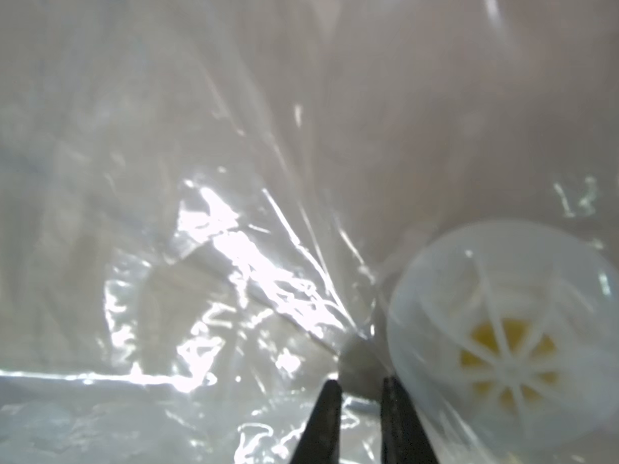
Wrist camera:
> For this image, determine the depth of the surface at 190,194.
Approximately 9.1 cm.
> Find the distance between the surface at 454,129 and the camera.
Approximately 6.7 cm.
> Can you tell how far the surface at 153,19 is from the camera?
Approximately 7.8 cm.
